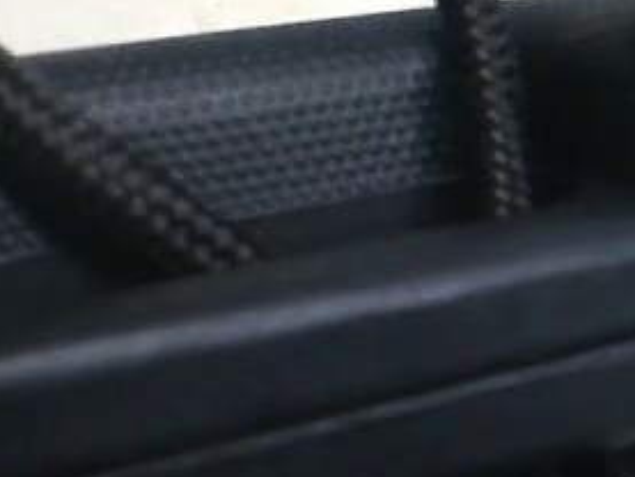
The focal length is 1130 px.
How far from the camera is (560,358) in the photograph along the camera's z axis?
0.09 meters

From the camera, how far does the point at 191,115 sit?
3.66 inches

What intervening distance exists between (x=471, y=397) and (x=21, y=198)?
37 mm

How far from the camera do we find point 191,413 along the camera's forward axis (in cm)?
7.9

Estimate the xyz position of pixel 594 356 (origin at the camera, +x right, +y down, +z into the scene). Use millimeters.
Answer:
(21, 9, 85)

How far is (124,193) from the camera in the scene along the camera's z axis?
87 mm

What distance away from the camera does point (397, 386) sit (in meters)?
0.08

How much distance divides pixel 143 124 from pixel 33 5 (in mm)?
259

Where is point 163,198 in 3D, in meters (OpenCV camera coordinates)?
(-0.012, -0.003, 0.088)

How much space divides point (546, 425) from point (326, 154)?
29mm

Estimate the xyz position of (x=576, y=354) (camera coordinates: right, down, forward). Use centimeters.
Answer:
(2.0, 0.9, 8.5)

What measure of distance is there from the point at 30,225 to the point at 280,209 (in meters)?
0.02

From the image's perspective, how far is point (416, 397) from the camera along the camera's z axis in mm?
83

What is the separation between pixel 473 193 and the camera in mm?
97

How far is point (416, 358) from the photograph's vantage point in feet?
0.27

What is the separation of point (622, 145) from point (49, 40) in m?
0.26

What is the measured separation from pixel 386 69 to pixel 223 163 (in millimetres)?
16

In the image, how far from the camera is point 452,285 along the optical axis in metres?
0.08
